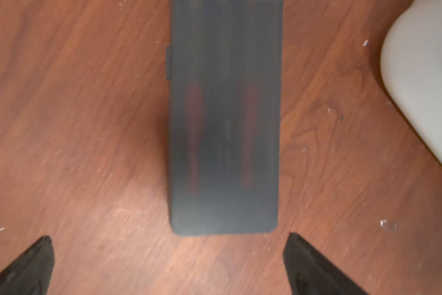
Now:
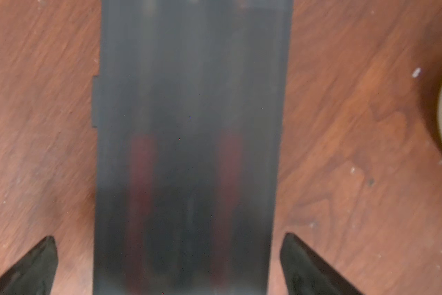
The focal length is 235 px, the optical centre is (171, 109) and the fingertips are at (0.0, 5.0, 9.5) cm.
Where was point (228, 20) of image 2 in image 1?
[242, 11]
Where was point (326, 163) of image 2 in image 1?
[310, 106]
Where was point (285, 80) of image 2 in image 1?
[281, 50]
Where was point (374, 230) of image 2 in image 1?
[346, 151]
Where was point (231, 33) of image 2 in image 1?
[245, 20]
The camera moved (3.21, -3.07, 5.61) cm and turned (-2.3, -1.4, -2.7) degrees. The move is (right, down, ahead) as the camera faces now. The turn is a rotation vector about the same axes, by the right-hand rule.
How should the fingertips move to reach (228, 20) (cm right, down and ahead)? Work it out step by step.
Same point in image 1: (242, 11)
Lens distortion: small
Corrected for the turn = (242, 11) rotated by (2.3, 1.4, 2.7) degrees = (255, 3)
Parallax in x = 255 - 228 = 27 px
Pixels from centre = 255 - 171 = 84 px
Depth = (focal length · move right - pixels from centre · move ahead) / parallax = (235 · 3.21 - 84 · 5.61) / 27 = (754.35 - 471.24) / 27 = 283.11 / 27 = 10.5 cm
Right of the camera ≈ 2.6 cm
Down from the camera ≈ -3.7 cm
Offset = (right, down, depth) - fingertips = (2.6, -3.7, 10.5) - (0.0, 5.0, 9.5) = (2.6, -8.7, 1.0) cm
Between the fingers? no
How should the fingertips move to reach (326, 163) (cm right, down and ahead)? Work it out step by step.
Same point in image 1: (310, 106)
Lens distortion: small
Corrected for the turn = (310, 106) rotated by (2.3, 1.4, 2.7) degrees = (318, 103)
Parallax in y = 103 - 163 = -60 px
Pixels from centre = 103 - 109 = -6 px
Depth = (focal length · move down - pixels from centre · move ahead) / parallax = (235 · (-3.07) - (-6) · 5.61) / (-60) = (-721.45 - (-33.66)) / (-60) = -687.79 / (-60) = 11.5 cm
Right of the camera ≈ 7.7 cm
Down from the camera ≈ 2.4 cm
Offset = (right, down, depth) - fingertips = (7.7, 2.4, 11.5) - (0.0, 5.0, 9.5) = (7.7, -2.6, 2.0) cm
Between the fingers? no
